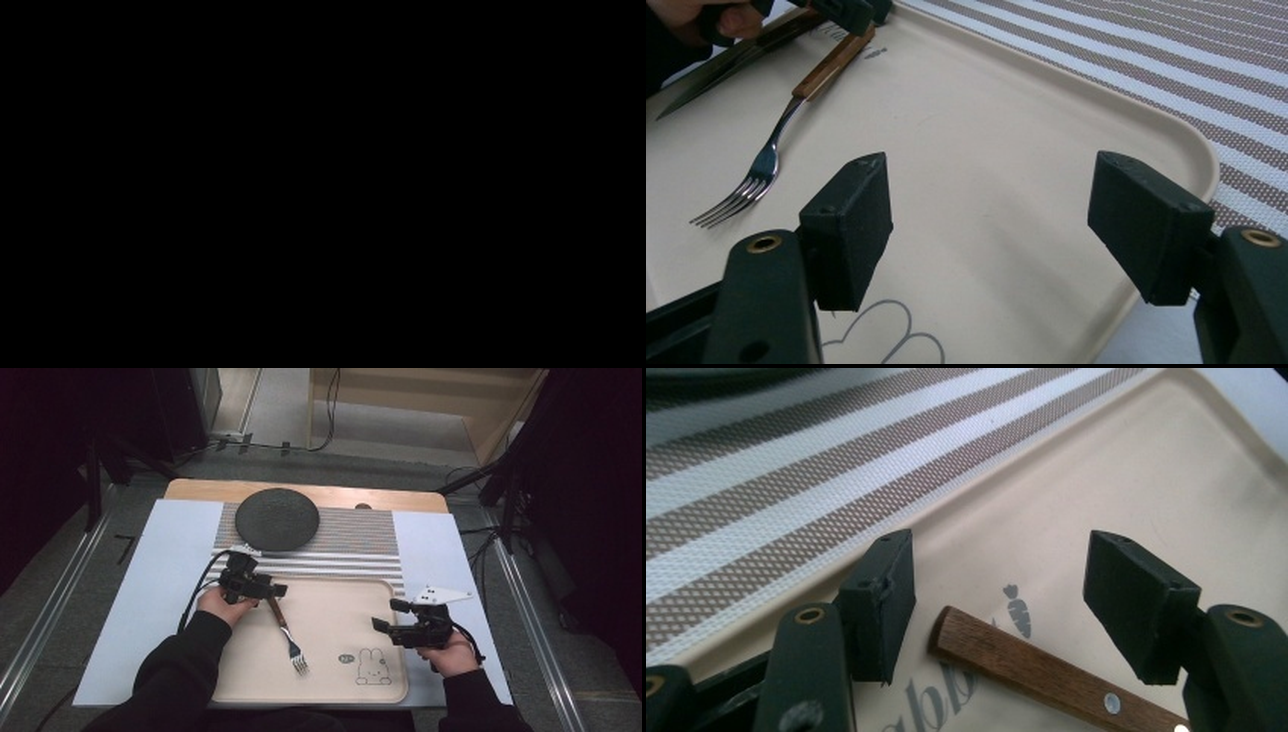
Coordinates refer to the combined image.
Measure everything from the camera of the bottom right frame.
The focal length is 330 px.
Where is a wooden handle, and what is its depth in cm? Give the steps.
Position in the image: (1040, 671)
Opposite edges: (1046, 702), (1064, 663)
Apparent span = sqrt((1064 - 1046)**2 + (702 - 663)**2) = 43 px
Real span ~ 1.4 cm
Distance from the camera = focal length * real span / apparent span = 330 * 1.4 / 43 = 10.7 cm
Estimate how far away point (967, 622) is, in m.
0.107
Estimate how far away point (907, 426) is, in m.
0.141
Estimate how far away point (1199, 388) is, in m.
0.247
